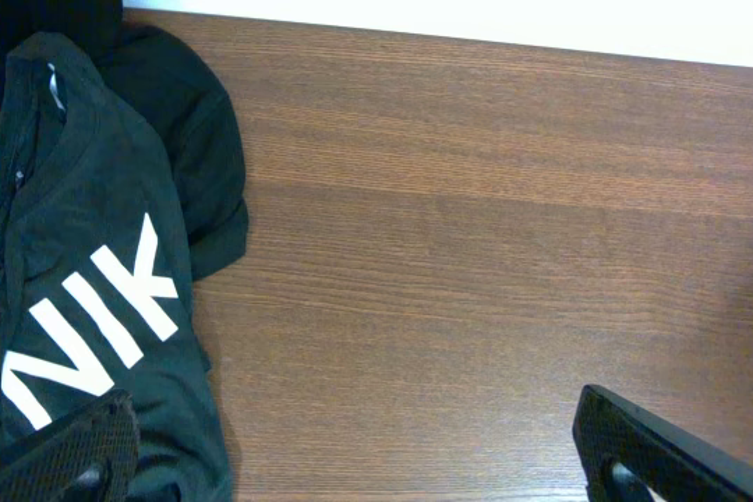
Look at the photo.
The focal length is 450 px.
Question: The T-shirt at pixel x=53, y=301: how far in front of the fingers, along the direction the hand points? Roughly is fine.
Answer: approx. 214 millimetres

Question: Should the TCP slide left or right to align with the T-shirt at pixel x=53, y=301?
Answer: left

